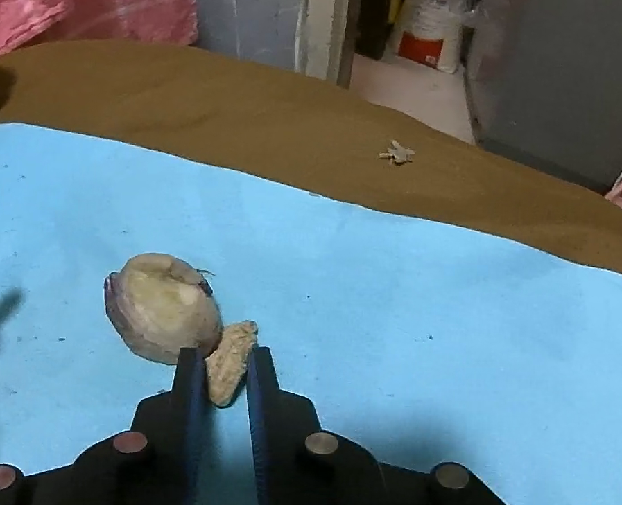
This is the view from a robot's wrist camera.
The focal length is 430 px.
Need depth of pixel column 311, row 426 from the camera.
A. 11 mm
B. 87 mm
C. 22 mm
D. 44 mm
B
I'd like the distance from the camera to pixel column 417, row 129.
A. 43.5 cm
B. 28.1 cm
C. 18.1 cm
C
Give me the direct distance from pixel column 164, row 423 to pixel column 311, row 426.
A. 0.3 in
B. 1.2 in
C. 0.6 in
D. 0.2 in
B
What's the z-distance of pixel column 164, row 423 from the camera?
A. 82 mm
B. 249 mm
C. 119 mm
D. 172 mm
A
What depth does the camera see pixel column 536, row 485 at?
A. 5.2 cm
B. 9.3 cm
B
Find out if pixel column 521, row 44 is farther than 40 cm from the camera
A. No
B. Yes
B
